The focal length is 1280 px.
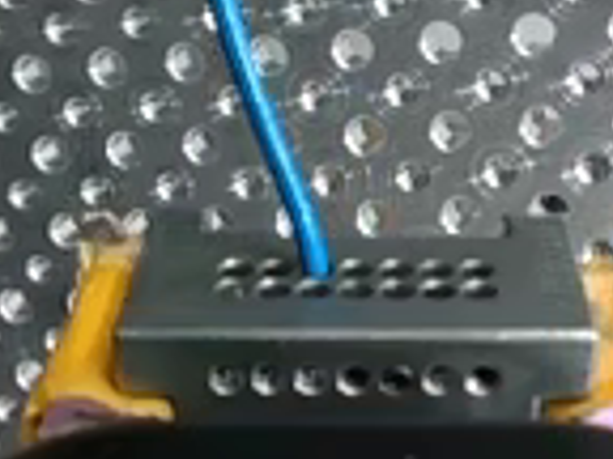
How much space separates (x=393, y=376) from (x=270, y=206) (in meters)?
0.191

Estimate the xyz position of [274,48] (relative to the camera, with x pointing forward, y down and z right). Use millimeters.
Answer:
(291, -41, -7)

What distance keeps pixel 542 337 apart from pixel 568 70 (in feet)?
0.554

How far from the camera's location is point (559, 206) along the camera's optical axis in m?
0.285

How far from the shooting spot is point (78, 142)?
0.313 metres

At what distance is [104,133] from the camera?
310 mm

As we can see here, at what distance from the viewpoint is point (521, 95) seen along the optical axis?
27.5 cm

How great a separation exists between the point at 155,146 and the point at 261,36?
0.039m

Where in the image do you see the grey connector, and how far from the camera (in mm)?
[346,312], 114 mm

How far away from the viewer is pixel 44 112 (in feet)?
1.028

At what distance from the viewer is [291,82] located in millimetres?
290

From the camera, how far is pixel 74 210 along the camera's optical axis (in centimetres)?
32.0

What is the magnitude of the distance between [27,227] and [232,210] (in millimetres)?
56

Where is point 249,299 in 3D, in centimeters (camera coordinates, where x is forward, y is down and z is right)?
(11.6, 0.6, -0.5)

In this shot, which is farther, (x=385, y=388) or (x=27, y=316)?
(x=27, y=316)

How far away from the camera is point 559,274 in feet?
0.389

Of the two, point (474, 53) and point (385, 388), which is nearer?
point (385, 388)
